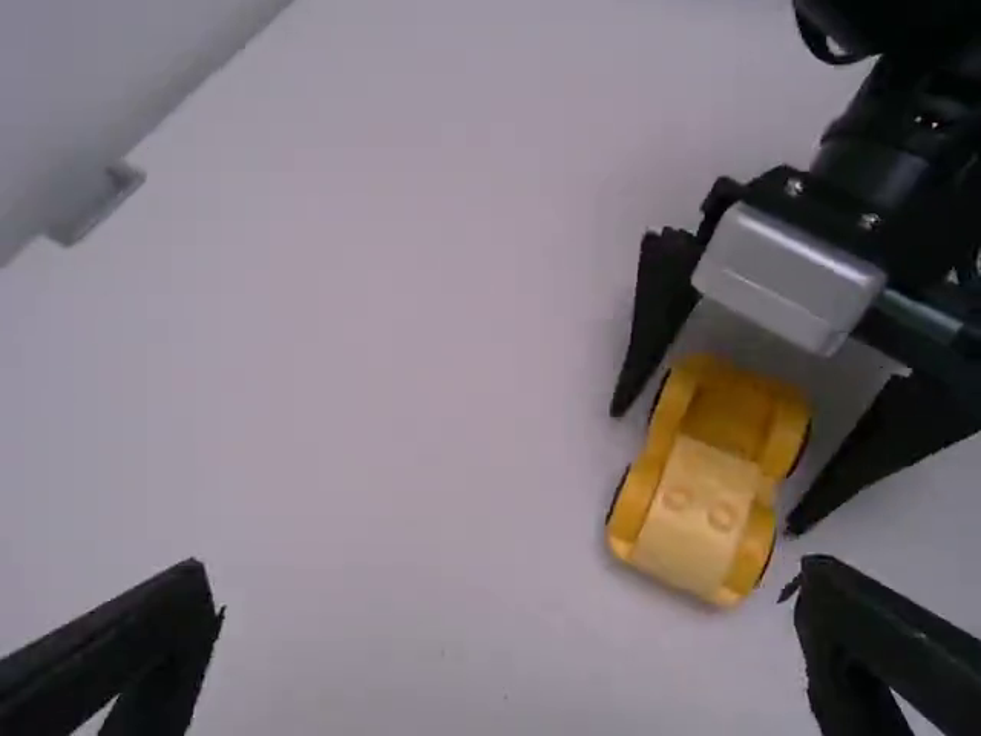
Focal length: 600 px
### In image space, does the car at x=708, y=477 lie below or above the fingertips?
The car at x=708, y=477 appears above the fingertips in the 2D image.

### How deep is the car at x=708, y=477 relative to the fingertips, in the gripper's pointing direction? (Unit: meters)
Roughly 0.11m ahead of the tips.

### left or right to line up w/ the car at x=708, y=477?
The answer is right.

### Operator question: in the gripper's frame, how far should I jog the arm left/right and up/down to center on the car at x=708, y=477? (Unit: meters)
Move the gripper 0.07m to the right and 0.06m down.

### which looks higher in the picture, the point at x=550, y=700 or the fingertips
The fingertips are higher in the picture.

